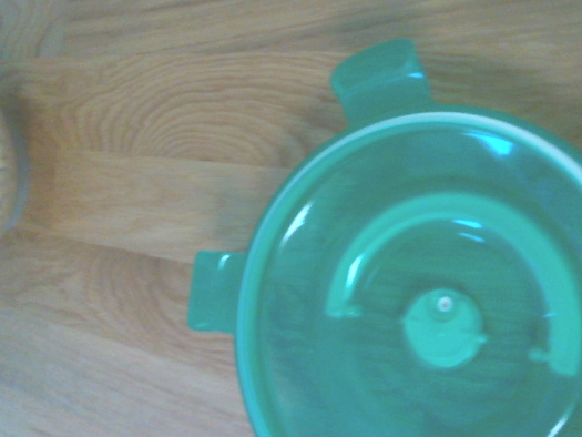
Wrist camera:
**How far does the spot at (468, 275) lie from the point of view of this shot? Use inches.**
About 10.1 inches from the camera.

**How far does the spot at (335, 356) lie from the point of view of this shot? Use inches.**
About 11.4 inches from the camera.

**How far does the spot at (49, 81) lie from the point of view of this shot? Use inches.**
About 15.9 inches from the camera.

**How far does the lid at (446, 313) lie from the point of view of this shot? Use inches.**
About 10.3 inches from the camera.

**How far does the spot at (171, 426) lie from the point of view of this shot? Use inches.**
About 13.9 inches from the camera.

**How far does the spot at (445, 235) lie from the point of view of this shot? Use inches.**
About 10.2 inches from the camera.

